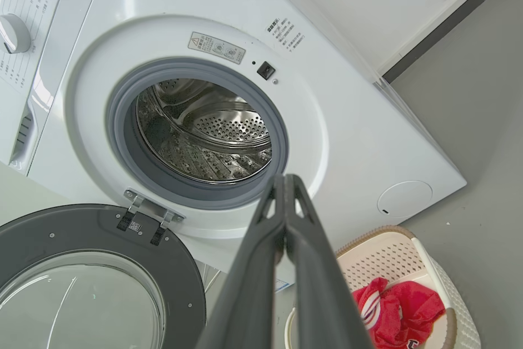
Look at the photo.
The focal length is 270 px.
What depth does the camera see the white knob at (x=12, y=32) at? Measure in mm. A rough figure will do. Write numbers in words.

three hundred eighty-four millimetres

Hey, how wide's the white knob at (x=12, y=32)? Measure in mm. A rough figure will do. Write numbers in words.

thirty-eight millimetres

